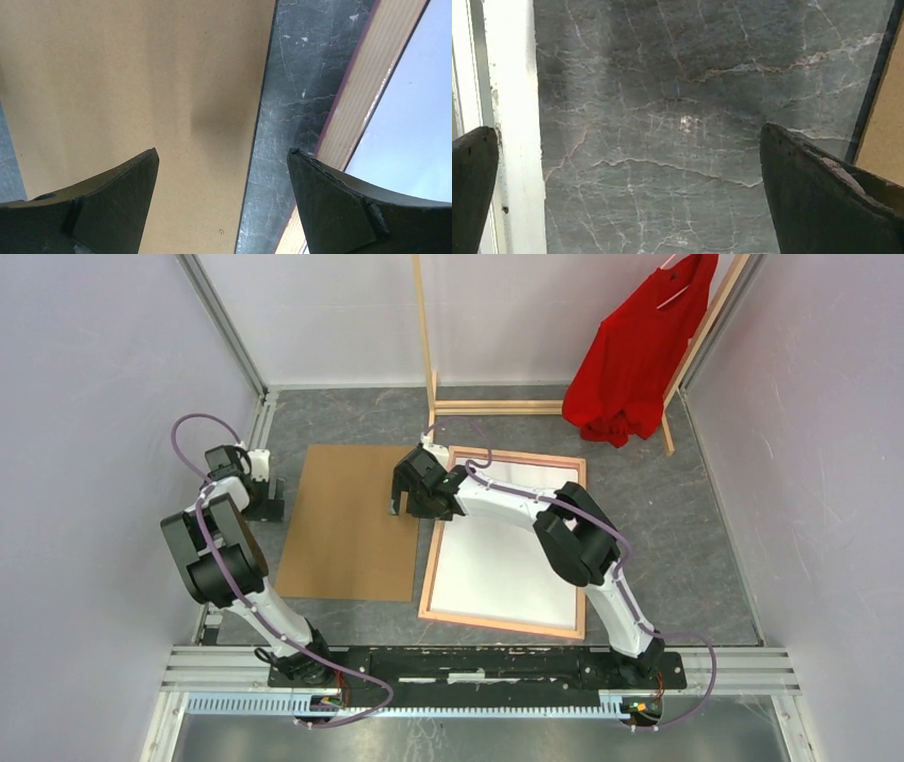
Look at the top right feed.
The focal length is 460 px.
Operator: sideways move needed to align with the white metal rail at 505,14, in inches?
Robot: 1.8 inches to the left
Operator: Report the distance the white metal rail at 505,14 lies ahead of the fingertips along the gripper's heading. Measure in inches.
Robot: around 1.7 inches
